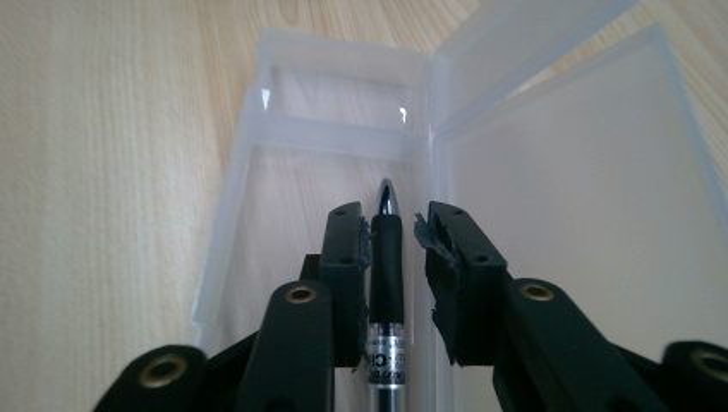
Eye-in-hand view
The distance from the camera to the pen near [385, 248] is 10.9 centimetres.
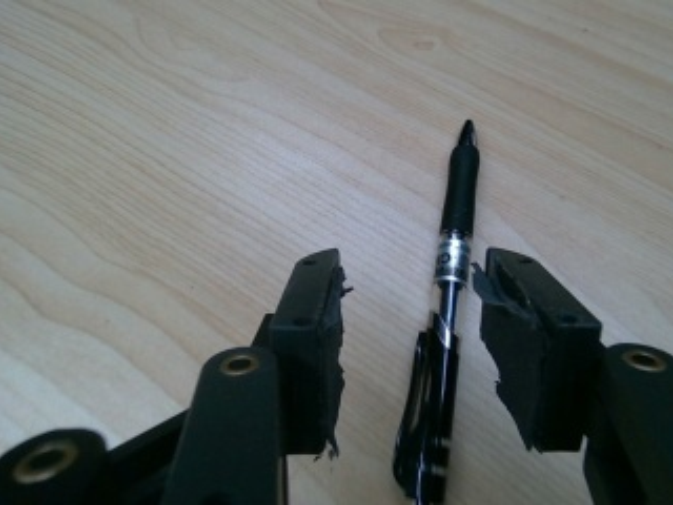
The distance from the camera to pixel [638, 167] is 17.3 centimetres.
